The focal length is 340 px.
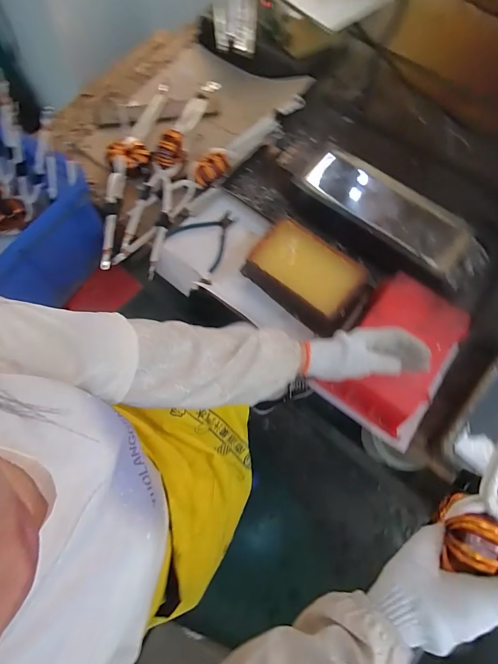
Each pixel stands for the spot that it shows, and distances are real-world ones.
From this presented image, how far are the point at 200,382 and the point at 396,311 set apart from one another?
14.49 inches

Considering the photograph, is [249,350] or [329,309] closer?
[249,350]

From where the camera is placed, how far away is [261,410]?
0.97 m

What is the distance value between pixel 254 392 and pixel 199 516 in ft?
0.70

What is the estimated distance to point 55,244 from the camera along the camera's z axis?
70.3 cm

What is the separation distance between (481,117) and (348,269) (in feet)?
2.05

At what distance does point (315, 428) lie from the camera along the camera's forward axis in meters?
1.29

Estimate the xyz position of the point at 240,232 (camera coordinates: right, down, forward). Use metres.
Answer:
(-0.018, -0.214, 0.730)

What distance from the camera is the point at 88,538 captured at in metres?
0.24

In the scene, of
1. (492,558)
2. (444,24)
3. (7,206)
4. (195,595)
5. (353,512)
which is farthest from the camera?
(353,512)

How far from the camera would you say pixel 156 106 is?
86.0cm

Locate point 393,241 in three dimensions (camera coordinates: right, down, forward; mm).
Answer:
(269, -168, 636)

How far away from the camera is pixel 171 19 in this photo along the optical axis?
1.17 m

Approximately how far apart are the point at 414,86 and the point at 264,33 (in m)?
0.41

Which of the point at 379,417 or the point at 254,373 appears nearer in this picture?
the point at 254,373

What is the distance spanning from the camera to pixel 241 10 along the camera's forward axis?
92.8cm

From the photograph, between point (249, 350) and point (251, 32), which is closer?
point (249, 350)

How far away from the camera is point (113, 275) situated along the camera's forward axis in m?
0.70

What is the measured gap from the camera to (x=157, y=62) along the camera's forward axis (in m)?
0.94

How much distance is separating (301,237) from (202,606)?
1095 millimetres

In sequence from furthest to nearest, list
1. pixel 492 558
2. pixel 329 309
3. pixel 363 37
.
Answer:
pixel 363 37 > pixel 329 309 > pixel 492 558

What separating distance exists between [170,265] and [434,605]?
64.6cm

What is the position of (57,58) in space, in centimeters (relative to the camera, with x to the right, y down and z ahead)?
(-76.9, -110.0, 137.2)
